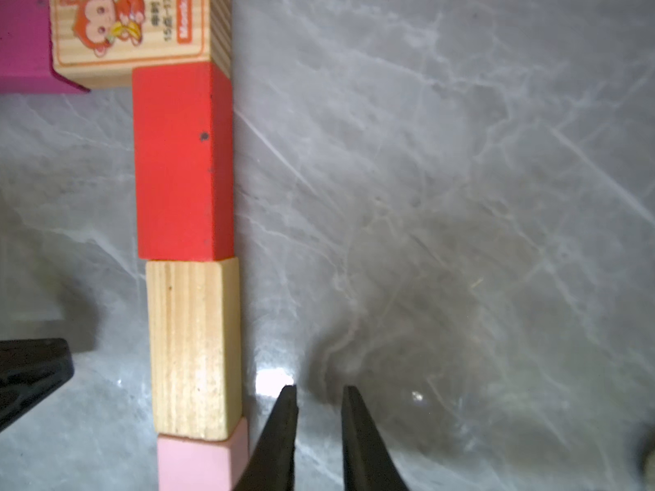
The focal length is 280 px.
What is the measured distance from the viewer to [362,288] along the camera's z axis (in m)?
0.101

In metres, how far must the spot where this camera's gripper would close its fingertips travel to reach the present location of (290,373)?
0.017

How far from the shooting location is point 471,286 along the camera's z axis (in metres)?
0.096

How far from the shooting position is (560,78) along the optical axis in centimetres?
8.8

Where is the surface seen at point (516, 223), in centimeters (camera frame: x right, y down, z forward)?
(6.2, -0.7, 9.3)

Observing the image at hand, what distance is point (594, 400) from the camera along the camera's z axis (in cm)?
9.3

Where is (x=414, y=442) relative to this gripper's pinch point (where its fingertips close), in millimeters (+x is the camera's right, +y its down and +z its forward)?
(34, 17, 7)

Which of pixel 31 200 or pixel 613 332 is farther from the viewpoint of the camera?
pixel 31 200

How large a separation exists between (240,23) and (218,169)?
0.052 meters

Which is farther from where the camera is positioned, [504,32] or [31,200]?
[31,200]

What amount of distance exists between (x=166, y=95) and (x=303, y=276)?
74 millimetres

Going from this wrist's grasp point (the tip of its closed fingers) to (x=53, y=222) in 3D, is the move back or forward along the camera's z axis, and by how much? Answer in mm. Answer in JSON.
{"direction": "forward", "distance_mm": 20}

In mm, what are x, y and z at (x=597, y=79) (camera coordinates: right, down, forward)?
(82, -48, 87)

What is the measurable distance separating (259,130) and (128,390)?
117 mm

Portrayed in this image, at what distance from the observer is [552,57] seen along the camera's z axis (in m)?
0.088

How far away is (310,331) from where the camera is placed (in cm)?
10.4

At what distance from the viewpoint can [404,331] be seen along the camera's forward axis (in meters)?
0.100

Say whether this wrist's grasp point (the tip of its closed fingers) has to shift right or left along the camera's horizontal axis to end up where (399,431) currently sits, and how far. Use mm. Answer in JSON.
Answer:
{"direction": "right", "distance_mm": 29}

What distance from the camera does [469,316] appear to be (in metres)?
0.097

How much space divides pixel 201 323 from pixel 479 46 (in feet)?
0.412

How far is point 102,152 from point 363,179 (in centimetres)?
10.7

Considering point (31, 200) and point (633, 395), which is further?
point (31, 200)

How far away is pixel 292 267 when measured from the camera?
0.339 ft

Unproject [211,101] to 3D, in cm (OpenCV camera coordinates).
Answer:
(-3.8, -4.4, 8.8)

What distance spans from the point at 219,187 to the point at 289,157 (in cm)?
2.7
